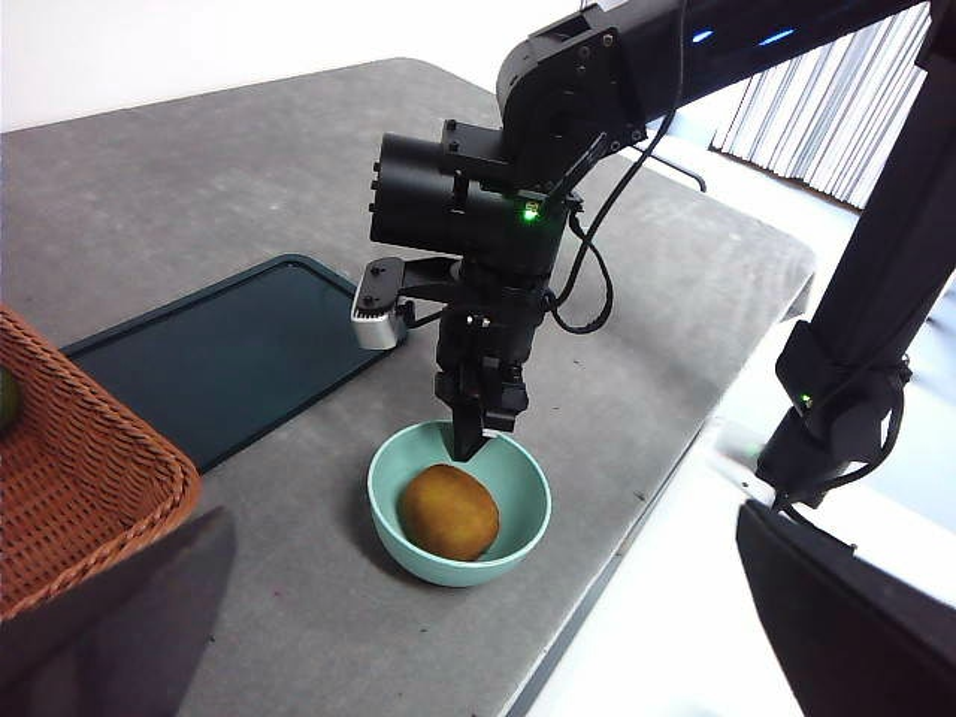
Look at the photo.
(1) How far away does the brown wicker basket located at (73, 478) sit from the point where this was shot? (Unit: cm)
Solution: 42.9
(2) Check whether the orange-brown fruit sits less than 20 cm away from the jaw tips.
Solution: No
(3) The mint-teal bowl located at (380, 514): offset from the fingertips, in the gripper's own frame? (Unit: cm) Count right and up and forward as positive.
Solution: (-6.8, -16.4, 25.2)
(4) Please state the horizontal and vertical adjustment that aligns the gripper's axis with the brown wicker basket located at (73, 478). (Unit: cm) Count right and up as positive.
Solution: (-26.2, -15.0)
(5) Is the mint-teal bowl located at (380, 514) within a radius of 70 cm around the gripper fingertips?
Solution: Yes
